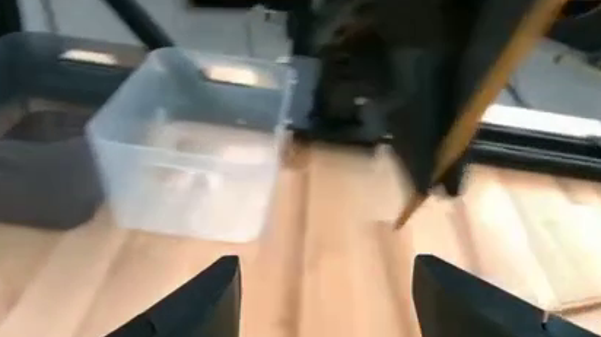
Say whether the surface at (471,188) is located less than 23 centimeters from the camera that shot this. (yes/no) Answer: No
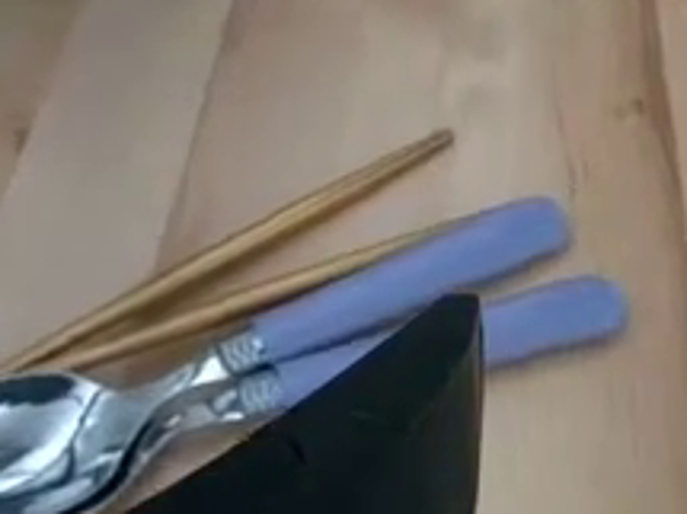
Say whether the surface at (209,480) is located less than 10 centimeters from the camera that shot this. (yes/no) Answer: Yes
